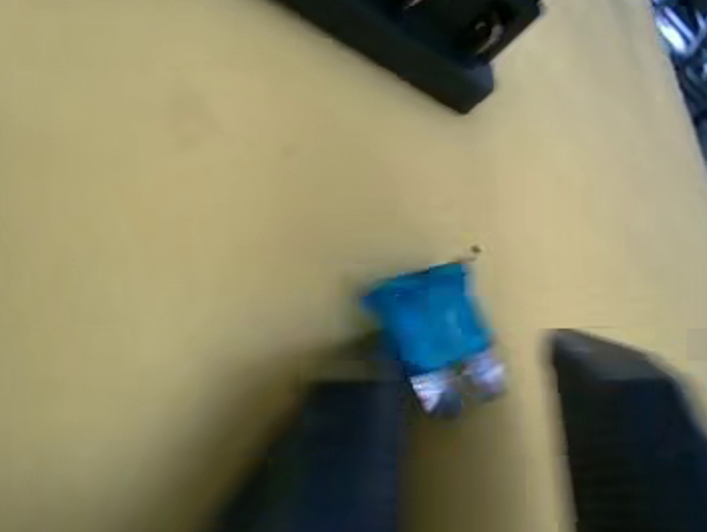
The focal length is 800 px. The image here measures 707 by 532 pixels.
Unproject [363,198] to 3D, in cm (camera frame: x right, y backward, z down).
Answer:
(0.1, -11.8, -1.0)

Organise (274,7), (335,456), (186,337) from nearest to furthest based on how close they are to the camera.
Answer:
(335,456), (186,337), (274,7)

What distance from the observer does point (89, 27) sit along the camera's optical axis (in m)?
0.099

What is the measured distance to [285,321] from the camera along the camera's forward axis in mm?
97

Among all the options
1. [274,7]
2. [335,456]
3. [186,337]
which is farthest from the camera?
[274,7]

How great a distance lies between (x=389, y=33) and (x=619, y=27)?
16.3 cm

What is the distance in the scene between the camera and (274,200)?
10.5cm

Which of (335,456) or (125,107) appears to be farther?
(125,107)

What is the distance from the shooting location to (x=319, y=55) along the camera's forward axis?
130mm

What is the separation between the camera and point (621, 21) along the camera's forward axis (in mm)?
272

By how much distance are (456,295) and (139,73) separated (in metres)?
0.048

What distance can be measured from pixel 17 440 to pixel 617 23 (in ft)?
0.811

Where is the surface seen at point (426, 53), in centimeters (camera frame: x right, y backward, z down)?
(1.2, -13.7, -3.7)

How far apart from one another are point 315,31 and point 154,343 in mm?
70

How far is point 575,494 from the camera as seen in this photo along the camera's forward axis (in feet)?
0.284

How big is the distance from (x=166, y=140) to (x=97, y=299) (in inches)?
0.97

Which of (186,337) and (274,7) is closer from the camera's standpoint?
(186,337)

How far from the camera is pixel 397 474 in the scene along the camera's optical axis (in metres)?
0.067

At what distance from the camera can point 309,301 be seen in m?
0.101

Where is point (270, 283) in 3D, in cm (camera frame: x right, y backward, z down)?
(-1.0, -9.8, 0.2)

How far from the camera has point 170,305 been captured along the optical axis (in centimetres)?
8.8

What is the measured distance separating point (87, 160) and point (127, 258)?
0.041 ft

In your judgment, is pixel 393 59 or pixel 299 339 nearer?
pixel 299 339
